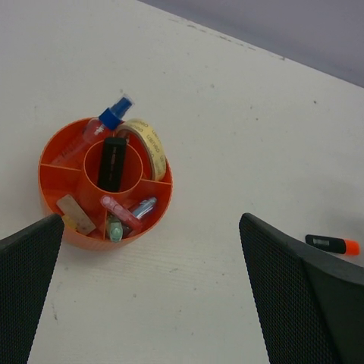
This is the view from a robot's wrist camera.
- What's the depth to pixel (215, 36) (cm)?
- 63.7 centimeters
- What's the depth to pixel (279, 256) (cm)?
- 10.3 centimeters
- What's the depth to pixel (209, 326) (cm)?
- 39.8 centimeters
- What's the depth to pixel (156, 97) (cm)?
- 51.1 centimeters
